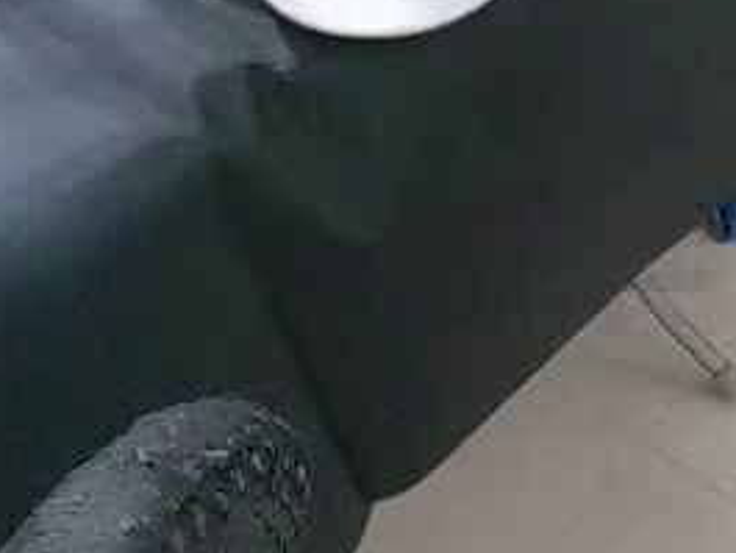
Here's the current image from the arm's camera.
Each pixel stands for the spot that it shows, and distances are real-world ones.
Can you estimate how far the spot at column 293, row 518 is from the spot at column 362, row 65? approximately 141 millimeters
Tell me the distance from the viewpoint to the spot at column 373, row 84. approximately 226 millimeters
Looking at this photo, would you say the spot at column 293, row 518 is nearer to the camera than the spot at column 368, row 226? yep
